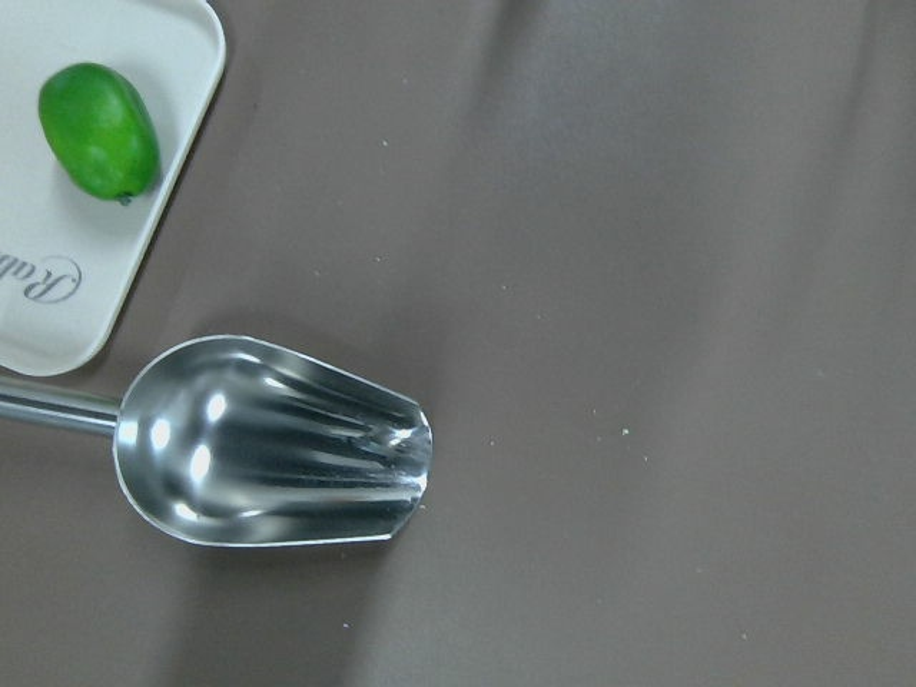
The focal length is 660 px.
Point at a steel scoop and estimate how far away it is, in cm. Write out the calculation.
Pixel: (271, 442)
Edges: (216, 337), (216, 544)
Size in pixels = 544 - 337 = 207 px
True size ≈ 10.1 cm
Distance from the camera = focal length · true size / size in pixels = 660 · 10.1 / 207 = 32.2 cm
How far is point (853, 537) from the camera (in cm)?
34.8
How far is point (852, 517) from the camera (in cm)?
34.9
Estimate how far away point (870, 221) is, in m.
0.36
